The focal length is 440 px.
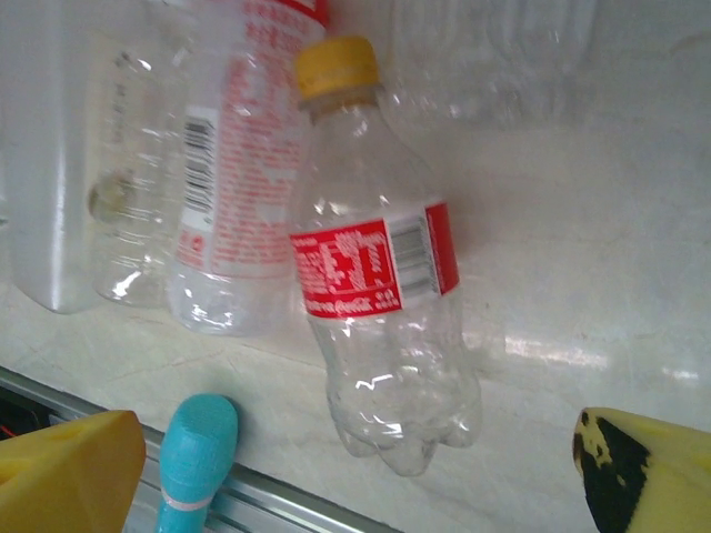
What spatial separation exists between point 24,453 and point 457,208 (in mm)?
159

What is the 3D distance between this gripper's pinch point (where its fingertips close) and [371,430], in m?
0.073

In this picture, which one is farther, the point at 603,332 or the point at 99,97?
the point at 99,97

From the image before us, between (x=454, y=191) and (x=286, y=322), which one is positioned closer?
(x=454, y=191)

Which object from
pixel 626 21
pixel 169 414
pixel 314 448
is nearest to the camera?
pixel 626 21

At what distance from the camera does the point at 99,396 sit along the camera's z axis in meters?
0.355

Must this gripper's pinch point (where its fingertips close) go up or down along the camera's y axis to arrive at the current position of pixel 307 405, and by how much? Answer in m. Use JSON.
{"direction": "down", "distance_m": 0.045}

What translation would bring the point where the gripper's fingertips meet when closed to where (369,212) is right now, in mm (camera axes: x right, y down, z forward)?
(5, -53, 46)

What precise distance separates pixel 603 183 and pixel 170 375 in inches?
11.16

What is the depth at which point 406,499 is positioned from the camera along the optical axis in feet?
0.781

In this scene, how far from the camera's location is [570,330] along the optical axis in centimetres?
17.6

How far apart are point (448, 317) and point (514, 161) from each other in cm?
6.7

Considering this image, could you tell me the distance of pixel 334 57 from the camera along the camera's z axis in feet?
0.482

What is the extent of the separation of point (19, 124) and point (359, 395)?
21.0 centimetres

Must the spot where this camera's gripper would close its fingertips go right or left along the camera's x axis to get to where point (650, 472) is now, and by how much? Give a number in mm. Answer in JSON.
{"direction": "right", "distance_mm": 47}

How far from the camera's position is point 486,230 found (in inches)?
7.12

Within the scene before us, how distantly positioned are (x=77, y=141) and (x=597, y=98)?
226 mm

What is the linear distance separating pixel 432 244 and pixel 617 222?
0.235 feet

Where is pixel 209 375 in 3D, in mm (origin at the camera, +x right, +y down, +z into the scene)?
(-92, 71, 285)

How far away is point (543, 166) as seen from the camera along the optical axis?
165 millimetres

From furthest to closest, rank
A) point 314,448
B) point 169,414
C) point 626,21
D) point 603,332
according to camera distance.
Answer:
point 169,414
point 314,448
point 603,332
point 626,21

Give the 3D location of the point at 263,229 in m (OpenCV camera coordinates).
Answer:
(-0.034, -0.015, 0.171)

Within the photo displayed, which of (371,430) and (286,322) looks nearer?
(371,430)

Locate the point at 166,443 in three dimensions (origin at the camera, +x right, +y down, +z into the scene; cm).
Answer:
(-11.0, 10.5, 25.9)

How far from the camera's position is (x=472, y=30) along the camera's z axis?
163 millimetres

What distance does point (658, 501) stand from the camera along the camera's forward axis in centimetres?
6.8

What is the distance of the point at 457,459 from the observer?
0.217 m
